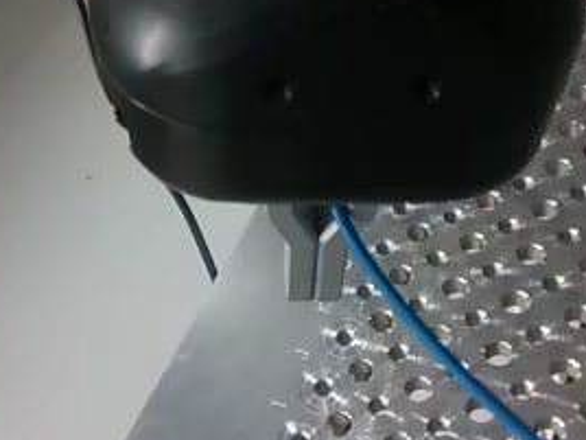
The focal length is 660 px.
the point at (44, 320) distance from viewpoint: 121.9 cm
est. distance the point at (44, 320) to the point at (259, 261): 106.7 cm
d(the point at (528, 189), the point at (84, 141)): 137.8 cm
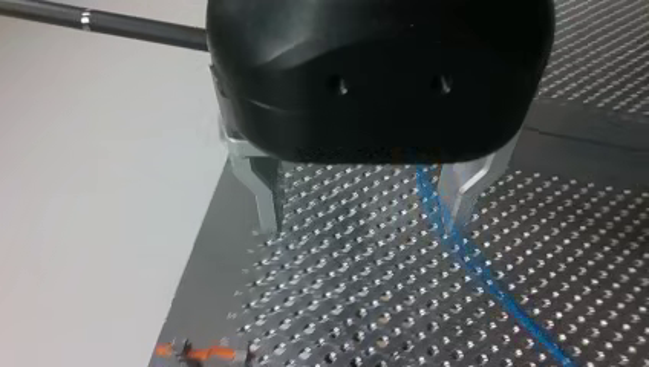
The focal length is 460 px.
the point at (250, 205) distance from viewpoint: 43.6 cm
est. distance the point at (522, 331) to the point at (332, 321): 16.0 cm
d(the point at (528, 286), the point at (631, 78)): 38.9 cm
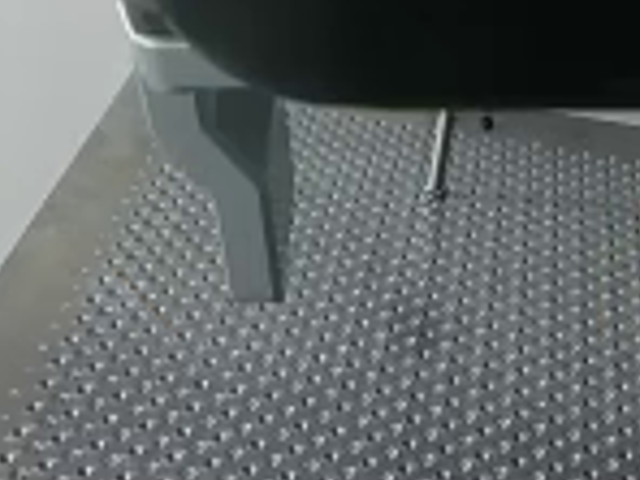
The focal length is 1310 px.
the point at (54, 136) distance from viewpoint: 172.6 cm
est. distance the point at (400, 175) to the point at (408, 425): 27.3 cm
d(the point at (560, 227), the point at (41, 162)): 99.4 cm
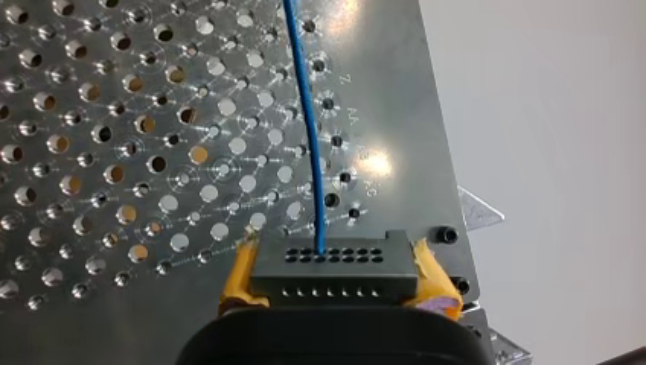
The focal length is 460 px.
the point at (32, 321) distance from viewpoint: 21.8 cm
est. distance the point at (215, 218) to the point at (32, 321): 9.7 cm
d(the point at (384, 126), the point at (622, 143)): 16.6 cm
